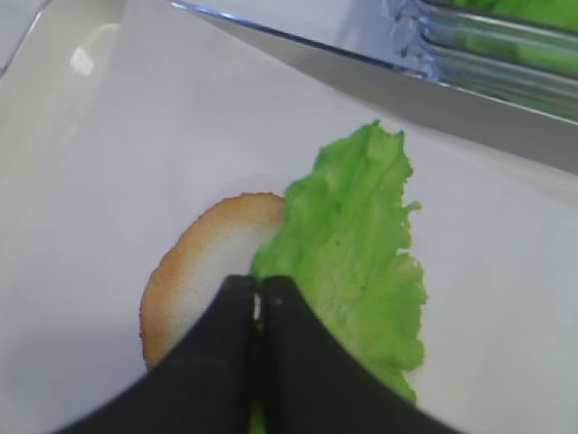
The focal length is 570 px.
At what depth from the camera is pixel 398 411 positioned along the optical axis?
0.070 m

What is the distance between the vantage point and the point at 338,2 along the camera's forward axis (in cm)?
26.9

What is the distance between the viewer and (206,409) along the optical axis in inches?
2.67

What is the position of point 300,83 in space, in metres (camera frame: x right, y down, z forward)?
(0.005, -0.059, 0.255)

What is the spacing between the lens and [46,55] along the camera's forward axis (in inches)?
11.44

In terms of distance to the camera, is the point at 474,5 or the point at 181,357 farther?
the point at 474,5

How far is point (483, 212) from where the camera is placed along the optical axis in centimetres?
22.4

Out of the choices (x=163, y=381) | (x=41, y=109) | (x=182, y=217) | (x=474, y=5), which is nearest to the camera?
(x=163, y=381)

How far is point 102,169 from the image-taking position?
0.910 feet

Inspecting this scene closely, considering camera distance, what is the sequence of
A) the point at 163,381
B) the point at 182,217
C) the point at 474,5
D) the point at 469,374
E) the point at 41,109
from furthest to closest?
the point at 41,109 → the point at 182,217 → the point at 469,374 → the point at 474,5 → the point at 163,381

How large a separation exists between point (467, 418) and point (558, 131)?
4.16 inches

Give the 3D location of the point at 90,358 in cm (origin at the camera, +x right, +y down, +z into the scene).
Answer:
(-8.8, 6.3, 25.3)

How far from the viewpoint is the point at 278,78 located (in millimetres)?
257

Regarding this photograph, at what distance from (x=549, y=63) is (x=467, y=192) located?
0.061 m

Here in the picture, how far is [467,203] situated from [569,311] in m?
0.051

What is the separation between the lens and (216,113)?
26.6 centimetres

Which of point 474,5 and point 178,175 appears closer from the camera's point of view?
point 474,5

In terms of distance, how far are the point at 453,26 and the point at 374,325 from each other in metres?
0.097

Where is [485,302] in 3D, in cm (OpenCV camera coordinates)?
(7.2, 3.1, 21.6)

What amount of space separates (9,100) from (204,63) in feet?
0.339

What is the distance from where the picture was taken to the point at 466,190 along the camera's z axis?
228mm

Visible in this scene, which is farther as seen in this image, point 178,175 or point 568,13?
point 178,175

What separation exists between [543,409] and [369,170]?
0.113 meters
